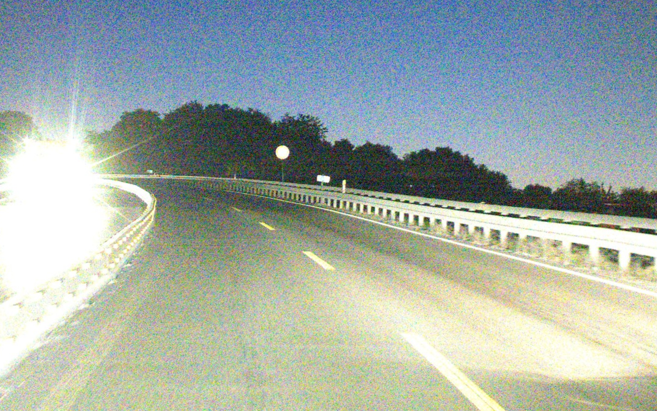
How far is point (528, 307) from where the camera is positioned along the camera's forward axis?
1825 cm

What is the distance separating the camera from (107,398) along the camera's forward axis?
10.5m

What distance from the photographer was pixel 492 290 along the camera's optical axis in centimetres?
2082

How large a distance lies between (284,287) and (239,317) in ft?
14.4

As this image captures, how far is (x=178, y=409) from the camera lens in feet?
33.0

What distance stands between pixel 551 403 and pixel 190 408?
97.5 inches

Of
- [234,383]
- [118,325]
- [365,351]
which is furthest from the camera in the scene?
[118,325]

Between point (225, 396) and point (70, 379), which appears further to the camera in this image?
point (70, 379)

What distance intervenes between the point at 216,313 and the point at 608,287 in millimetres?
6934

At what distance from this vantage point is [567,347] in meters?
14.1

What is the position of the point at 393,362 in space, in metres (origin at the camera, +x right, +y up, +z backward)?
(0.53, -1.26, -12.83)

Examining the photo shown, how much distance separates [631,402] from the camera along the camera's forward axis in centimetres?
1079

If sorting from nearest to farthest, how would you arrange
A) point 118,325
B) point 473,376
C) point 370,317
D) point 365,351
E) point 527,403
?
point 527,403, point 473,376, point 365,351, point 118,325, point 370,317

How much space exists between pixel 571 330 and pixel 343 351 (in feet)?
10.4

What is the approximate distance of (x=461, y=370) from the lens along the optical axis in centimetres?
1231

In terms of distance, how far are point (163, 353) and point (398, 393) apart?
2.95 metres

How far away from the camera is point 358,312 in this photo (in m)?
17.3

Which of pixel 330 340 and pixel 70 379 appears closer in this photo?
pixel 70 379

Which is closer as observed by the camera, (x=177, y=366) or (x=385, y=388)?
(x=385, y=388)

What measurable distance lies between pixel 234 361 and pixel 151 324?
10.3ft

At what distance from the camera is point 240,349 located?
13.6 meters

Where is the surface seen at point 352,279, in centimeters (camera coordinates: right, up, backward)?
(34, -106, -2263)

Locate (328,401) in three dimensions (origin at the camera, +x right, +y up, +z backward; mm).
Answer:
(4, -1297, -10551)
